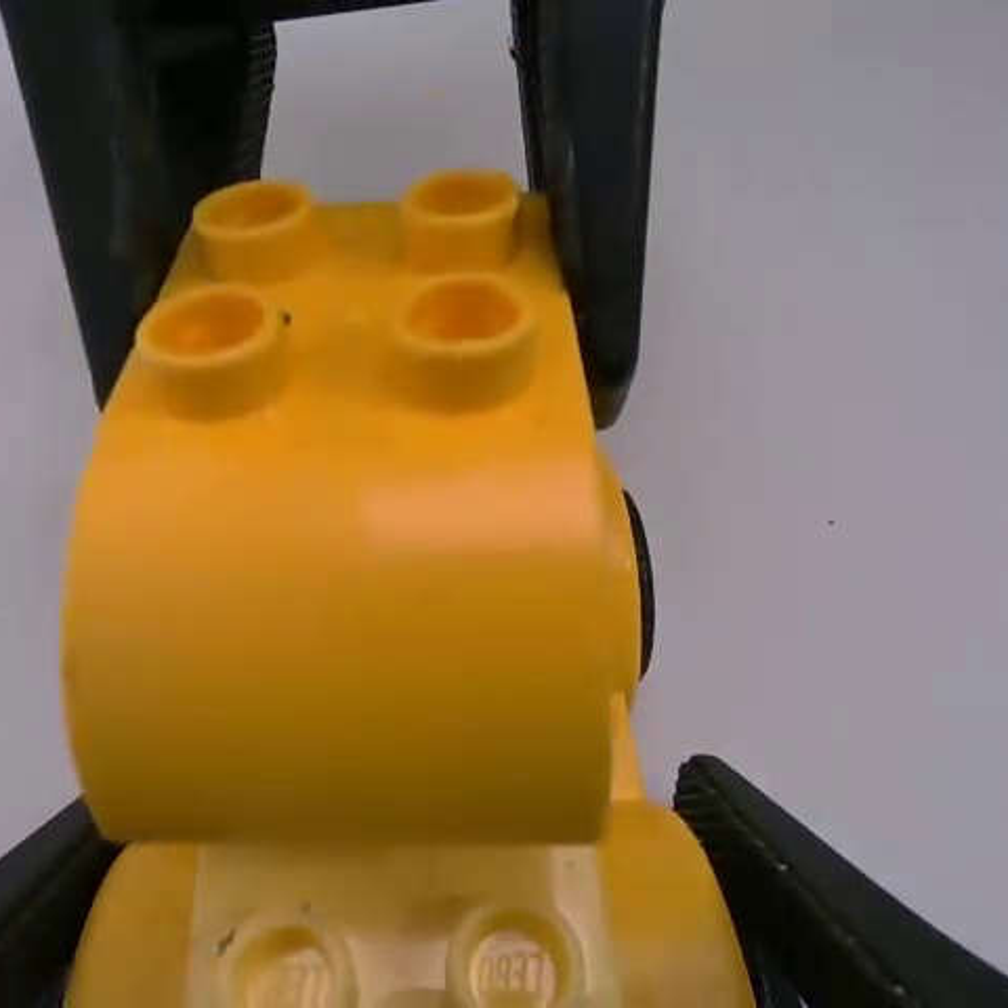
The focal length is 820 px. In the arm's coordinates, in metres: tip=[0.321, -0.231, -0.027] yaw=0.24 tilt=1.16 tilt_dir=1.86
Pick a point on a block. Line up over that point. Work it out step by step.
Block: at (343, 628)
Where the gripper would land: (416, 809)
Gap right in the image ≈ 0.001 m
Gap up in the image ≈ -0.008 m, after correcting for the viewing angle (in raw pixels, the point is above the landing spot)
Image right, in the arm's axes = (cos(yaw), sin(yaw)) = (cos(0.24), sin(0.24)) = (0.971, 0.238)
Image up, in the arm's axes = (-sin(yaw), cos(yaw)) = (-0.238, 0.971)
Move = gap right × image right + gap up × image up = 0.001 × (0.971, 0.238) + (-0.008) × (-0.238, 0.971) = (0.003, -0.008) m
Goal = tip + move = (0.321, -0.231) + (0.003, -0.008) = (0.324, -0.239) m
Length of the move = √(0.003² + (-0.008)²) = 0.009 m
Already lined up (within 0.02 m)? 0.009 < 0.02, so yes
